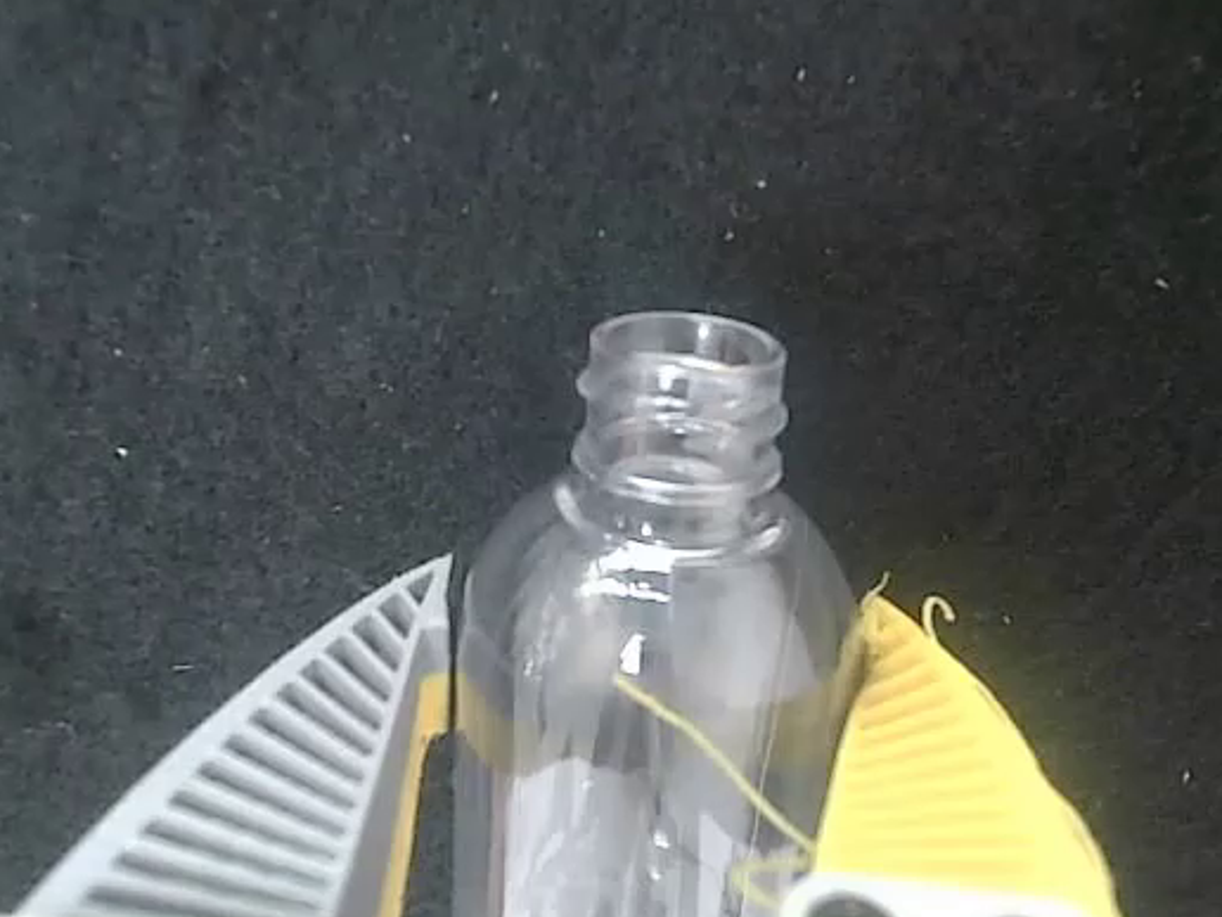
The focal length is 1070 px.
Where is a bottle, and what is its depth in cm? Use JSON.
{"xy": [657, 662], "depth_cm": 10.0}
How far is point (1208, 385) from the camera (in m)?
0.13
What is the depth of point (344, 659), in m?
0.11
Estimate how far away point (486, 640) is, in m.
0.11
